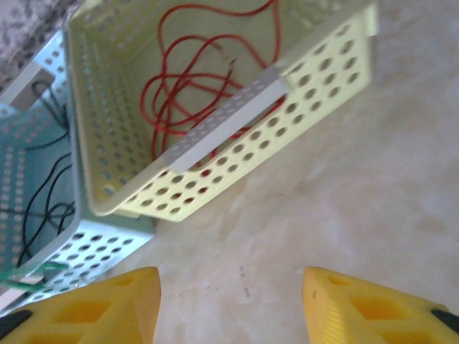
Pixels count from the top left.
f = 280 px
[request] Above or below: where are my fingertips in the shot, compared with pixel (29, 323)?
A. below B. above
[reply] B
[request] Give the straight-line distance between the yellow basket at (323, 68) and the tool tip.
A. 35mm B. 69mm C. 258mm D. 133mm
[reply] D
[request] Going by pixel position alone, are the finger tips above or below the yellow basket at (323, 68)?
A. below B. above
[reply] A
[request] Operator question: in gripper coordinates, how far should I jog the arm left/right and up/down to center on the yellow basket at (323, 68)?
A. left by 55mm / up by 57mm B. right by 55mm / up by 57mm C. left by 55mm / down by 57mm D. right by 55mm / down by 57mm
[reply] B
